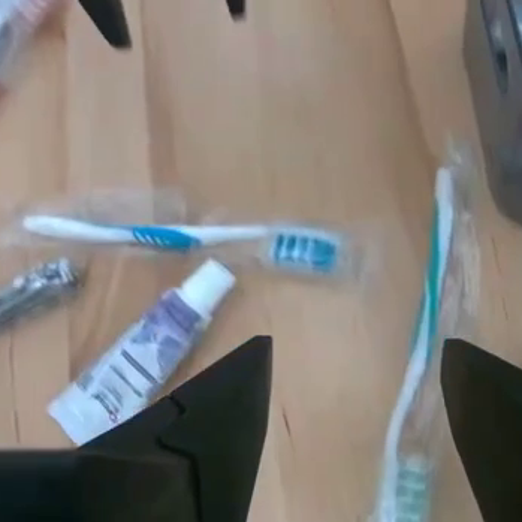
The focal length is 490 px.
Prompt: If I add a logo on one half, which half keeps it off the white tube at pixel (138, 359), left or right?
Response: right

Prompt: If the image were rotated 90 degrees clockwise, would the green-handled wrapped toothbrush at pixel (421, 359) be below or above the blue-bristled toothbrush at pixel (175, 237)?
Response: below

Prompt: If this picture were rotated 180 degrees, would the green-handled wrapped toothbrush at pixel (421, 359) end up to the left or right of the blue-bristled toothbrush at pixel (175, 237)?
Response: left

